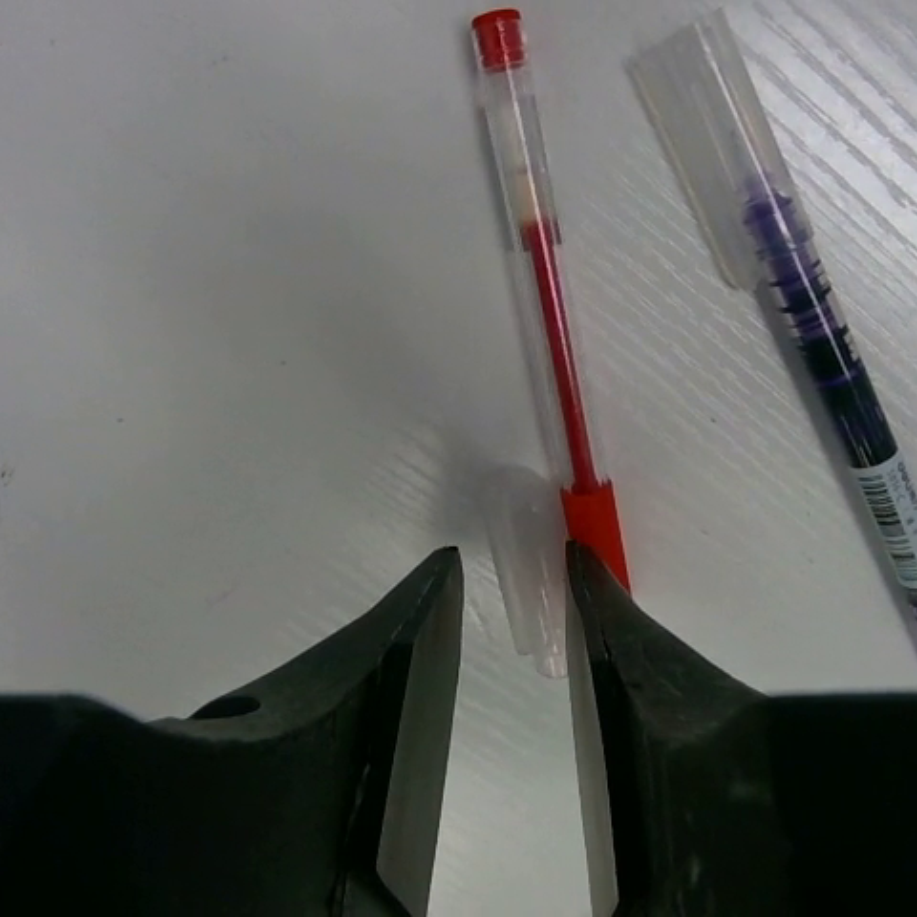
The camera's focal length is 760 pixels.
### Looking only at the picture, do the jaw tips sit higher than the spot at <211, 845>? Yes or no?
yes

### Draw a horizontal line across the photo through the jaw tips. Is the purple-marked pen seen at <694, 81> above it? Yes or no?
yes

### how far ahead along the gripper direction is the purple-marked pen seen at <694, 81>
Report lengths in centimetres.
4.8 centimetres

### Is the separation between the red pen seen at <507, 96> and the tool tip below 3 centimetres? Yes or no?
no

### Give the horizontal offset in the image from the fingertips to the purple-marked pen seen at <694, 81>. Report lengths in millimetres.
right 31 millimetres

